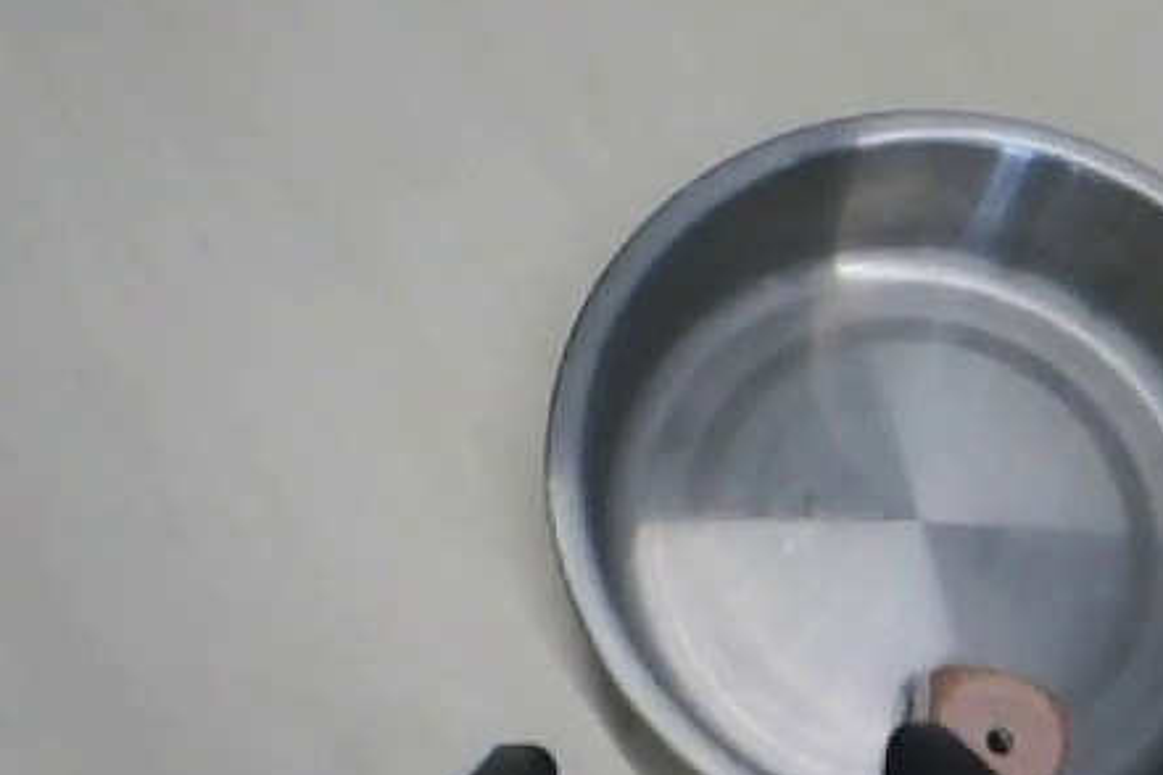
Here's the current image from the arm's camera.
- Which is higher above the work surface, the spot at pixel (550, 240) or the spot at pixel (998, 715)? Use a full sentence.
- Of the spot at pixel (550, 240) and the spot at pixel (998, 715), the spot at pixel (998, 715) is higher.
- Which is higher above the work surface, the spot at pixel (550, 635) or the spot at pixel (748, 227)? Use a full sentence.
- Of the spot at pixel (550, 635) and the spot at pixel (748, 227), the spot at pixel (748, 227) is higher.
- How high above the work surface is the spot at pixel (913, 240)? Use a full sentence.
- The spot at pixel (913, 240) is 0.7 inches above the work surface.
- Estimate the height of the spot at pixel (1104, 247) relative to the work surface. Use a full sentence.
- Relative to the work surface, the height of the spot at pixel (1104, 247) is 1.1 inches.
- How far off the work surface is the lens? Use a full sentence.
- The lens's height over the work surface is 11.6 inches.
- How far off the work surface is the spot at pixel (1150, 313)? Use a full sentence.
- The spot at pixel (1150, 313) is 0.9 inches above the work surface.
